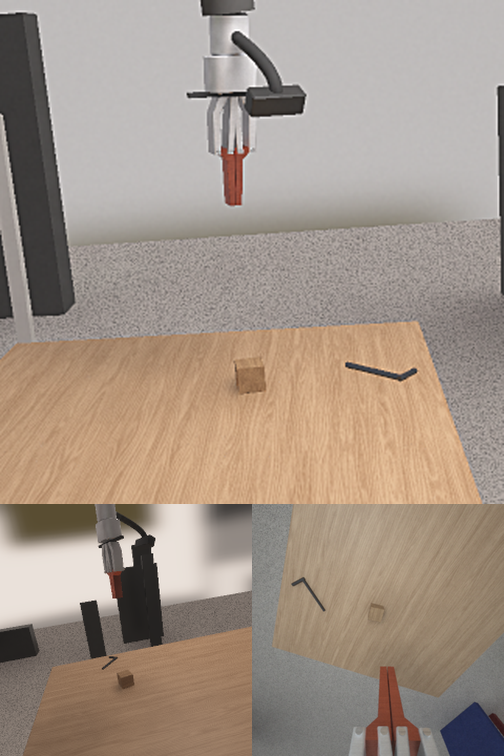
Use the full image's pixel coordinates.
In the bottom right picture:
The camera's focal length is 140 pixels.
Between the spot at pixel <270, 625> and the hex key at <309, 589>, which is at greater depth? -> spot at pixel <270, 625>
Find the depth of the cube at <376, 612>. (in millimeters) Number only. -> 320
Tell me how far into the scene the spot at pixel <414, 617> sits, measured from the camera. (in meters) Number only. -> 0.366
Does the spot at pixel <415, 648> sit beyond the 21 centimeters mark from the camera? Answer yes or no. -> Yes.
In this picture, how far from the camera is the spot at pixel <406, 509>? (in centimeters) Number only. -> 26.0
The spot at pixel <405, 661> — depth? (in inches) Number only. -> 17.2
